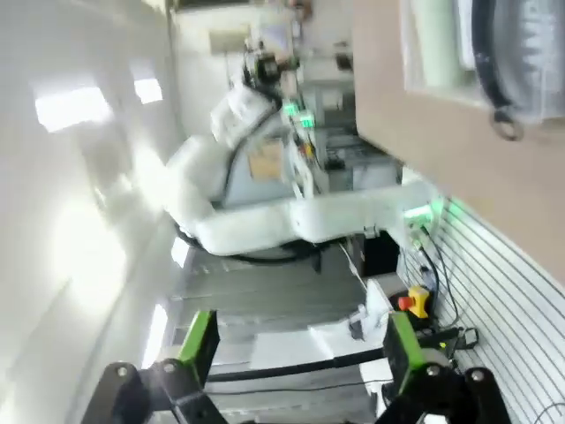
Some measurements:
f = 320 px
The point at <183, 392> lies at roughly 8.8 centimeters from the camera.
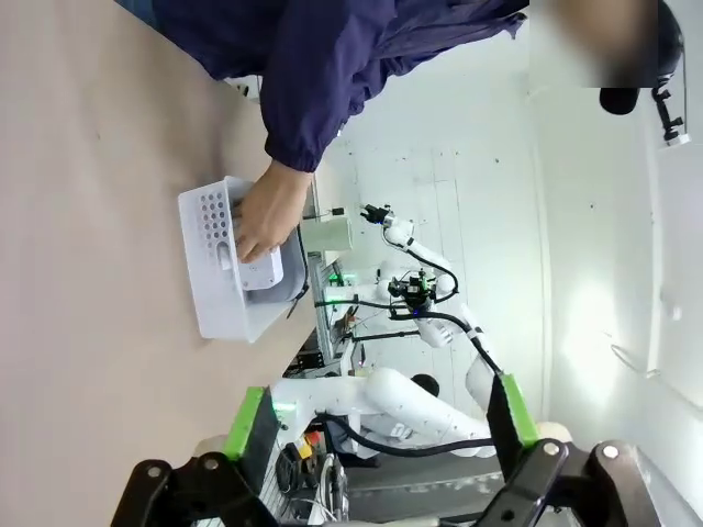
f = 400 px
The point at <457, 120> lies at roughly 379.7 centimeters from the camera.
